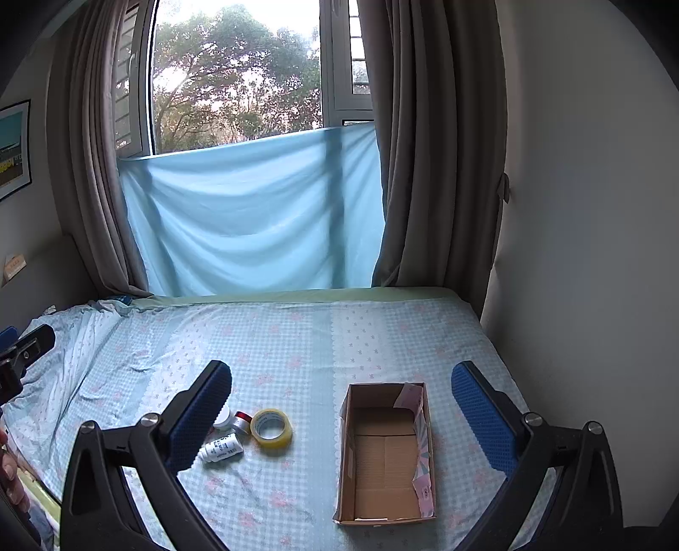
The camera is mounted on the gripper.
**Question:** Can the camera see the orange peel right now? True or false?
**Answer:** False.

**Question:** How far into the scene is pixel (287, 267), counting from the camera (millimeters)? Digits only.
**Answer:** 1250

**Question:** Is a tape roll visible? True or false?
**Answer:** True.

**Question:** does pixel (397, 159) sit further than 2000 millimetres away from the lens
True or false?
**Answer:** False.

